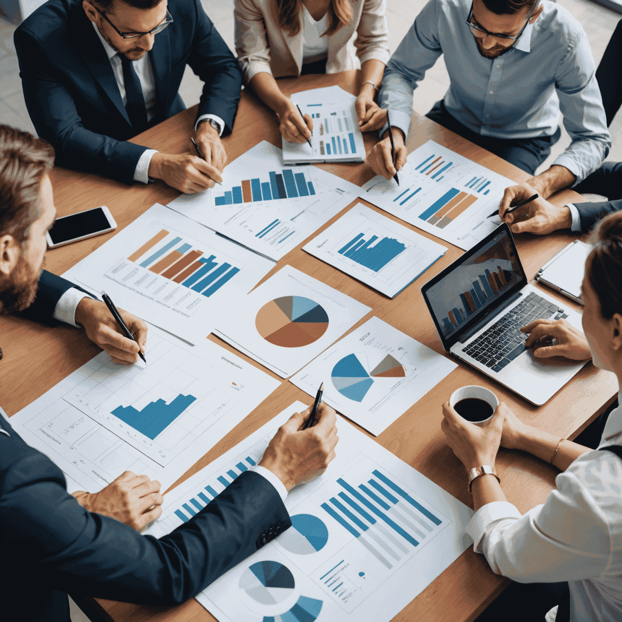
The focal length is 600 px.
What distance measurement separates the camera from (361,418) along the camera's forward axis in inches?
55.8

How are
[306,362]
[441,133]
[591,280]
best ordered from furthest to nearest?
1. [441,133]
2. [306,362]
3. [591,280]

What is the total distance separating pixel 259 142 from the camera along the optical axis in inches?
84.8

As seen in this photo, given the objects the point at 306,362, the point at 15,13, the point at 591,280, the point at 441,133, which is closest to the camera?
the point at 591,280

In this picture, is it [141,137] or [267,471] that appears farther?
[141,137]

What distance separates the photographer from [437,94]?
13.0 ft

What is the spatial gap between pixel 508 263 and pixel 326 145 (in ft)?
2.65

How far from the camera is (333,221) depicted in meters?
1.87

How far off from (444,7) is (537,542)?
1868 millimetres

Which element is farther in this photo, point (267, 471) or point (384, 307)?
point (384, 307)

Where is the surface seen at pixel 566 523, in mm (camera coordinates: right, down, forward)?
(436, 363, 1030)

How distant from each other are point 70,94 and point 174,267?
32.3 inches

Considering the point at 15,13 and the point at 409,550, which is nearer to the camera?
the point at 409,550

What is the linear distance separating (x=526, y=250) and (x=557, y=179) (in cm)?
35

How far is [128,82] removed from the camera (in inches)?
85.7

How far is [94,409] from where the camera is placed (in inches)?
57.7

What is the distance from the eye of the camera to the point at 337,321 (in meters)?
1.61

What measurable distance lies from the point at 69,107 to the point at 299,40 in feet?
3.09

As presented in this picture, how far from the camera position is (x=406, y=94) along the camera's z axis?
88.7 inches

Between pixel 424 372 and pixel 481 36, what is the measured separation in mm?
1253

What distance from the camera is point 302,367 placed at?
4.99 ft

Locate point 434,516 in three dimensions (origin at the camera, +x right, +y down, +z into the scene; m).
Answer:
(0.26, 0.43, 1.26)

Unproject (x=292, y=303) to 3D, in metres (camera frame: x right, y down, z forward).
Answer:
(-0.05, -0.02, 1.65)
